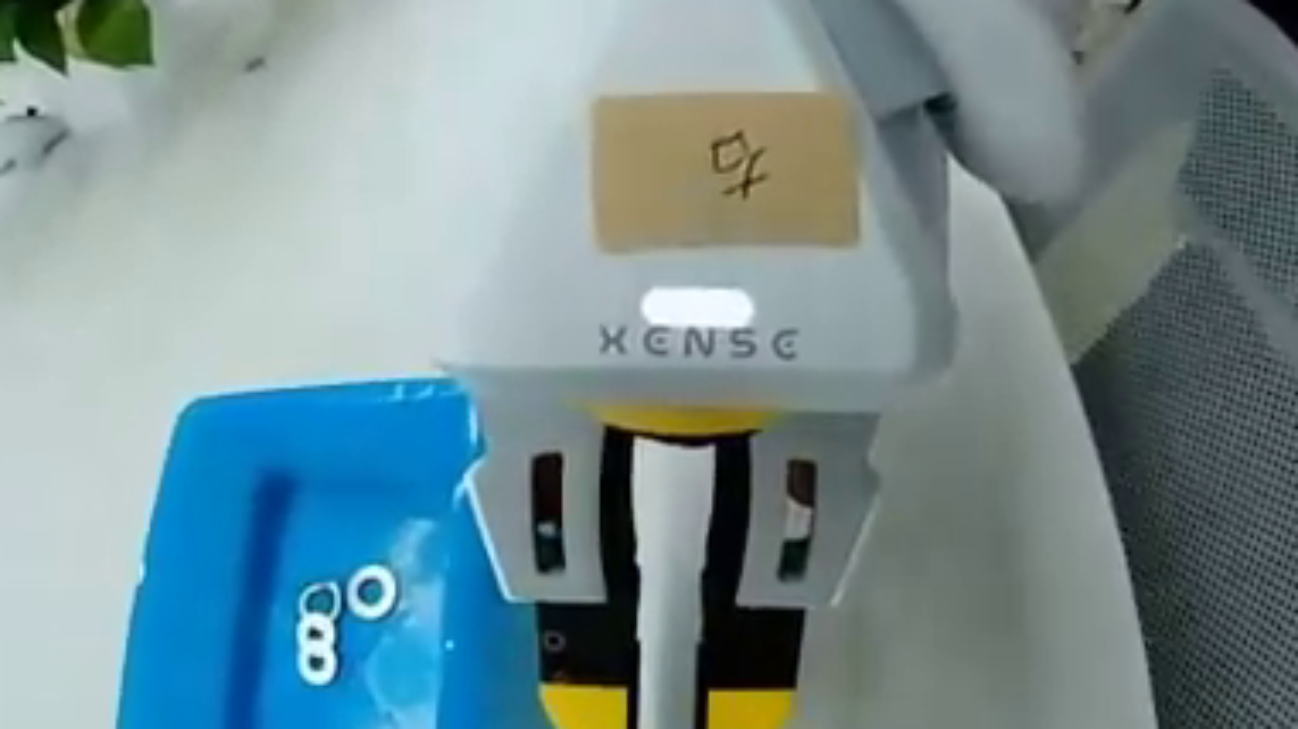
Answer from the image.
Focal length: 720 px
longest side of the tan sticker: 1.0 inches.
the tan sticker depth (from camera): 2.6 inches.
